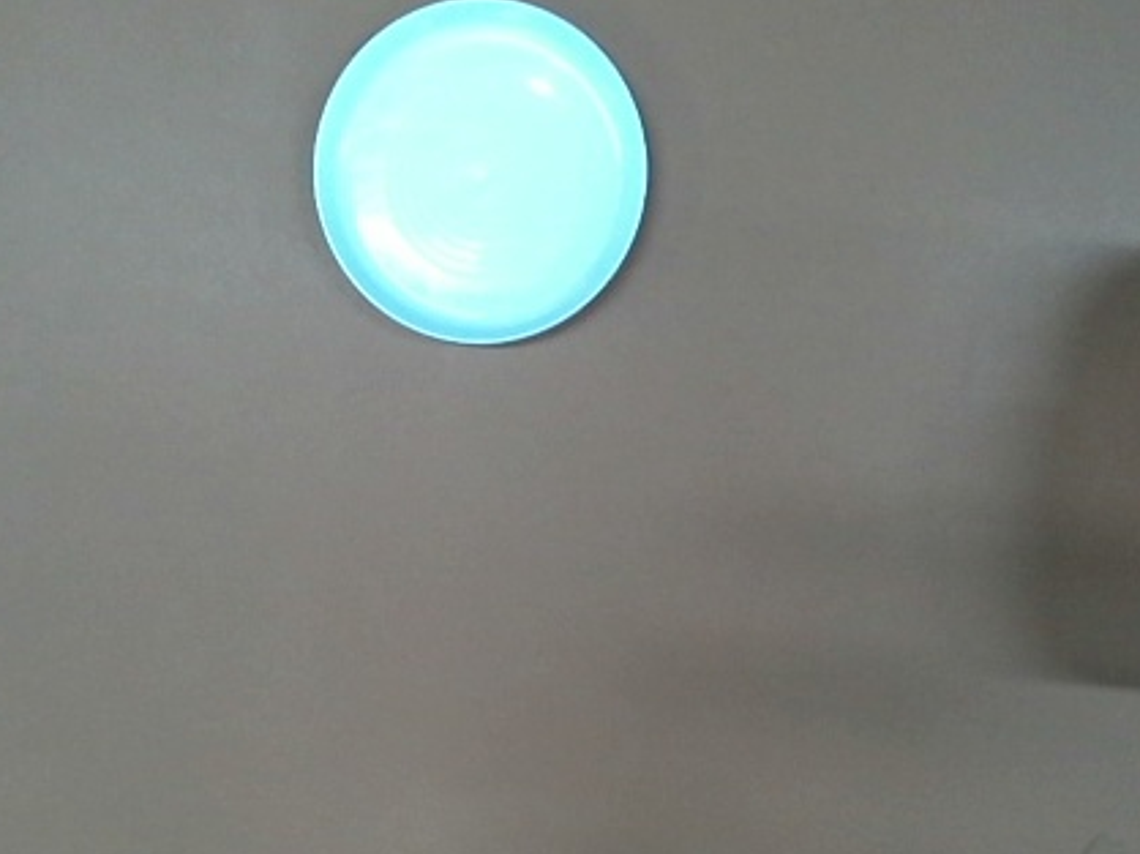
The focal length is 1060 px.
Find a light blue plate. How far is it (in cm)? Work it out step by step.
Position in the image: (481, 151)
Edges: (315, 170), (647, 170)
Span in the image = 647 - 315 = 332 px
Real span ~ 18.6 cm
Distance = focal length * real span / span in the image = 1060 * 18.6 / 332 = 59.4 cm
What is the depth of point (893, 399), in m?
0.615
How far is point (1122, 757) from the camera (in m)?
0.644
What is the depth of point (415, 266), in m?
0.606
